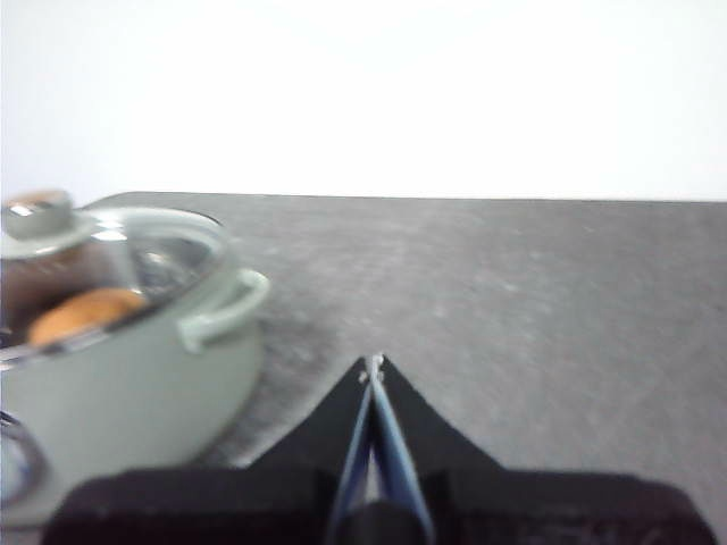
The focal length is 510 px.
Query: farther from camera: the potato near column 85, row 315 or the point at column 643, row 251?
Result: the point at column 643, row 251
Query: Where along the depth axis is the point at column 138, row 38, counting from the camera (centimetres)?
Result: 87.2cm
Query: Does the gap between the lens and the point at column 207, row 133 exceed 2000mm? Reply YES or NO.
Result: NO
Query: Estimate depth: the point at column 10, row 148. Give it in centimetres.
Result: 110.2cm
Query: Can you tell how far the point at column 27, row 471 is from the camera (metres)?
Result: 0.286m
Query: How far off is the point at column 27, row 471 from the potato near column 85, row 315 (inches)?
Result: 4.9in
